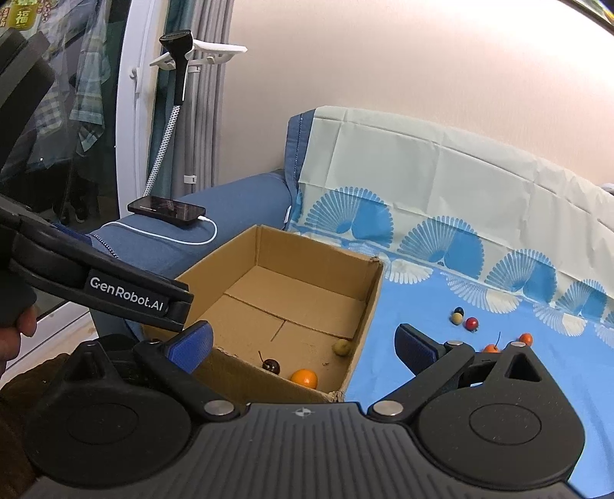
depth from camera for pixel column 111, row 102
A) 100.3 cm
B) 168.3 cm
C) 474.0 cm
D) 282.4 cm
A
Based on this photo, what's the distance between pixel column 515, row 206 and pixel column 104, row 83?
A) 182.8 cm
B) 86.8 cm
A
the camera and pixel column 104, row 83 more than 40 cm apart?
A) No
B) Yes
B
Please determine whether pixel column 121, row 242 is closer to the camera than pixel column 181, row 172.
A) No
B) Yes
B
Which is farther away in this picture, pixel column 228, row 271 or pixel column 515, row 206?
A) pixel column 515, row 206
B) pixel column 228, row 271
A
